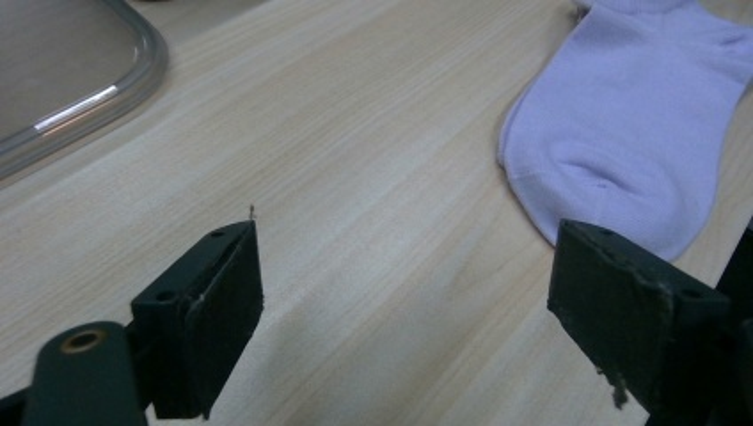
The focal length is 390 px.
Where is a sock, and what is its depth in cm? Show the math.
Location: (615, 128)
Opposite edges: (525, 92), (720, 151)
Span in pixels = √((720 − 525)² + (151 − 92)²) = 204 px
Real span ≈ 9.1 cm
Depth = focal length × real span / span in pixels = 390 × 9.1 / 204 = 17.4 cm
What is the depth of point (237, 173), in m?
0.148
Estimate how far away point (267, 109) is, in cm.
16.6
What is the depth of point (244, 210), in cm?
14.1
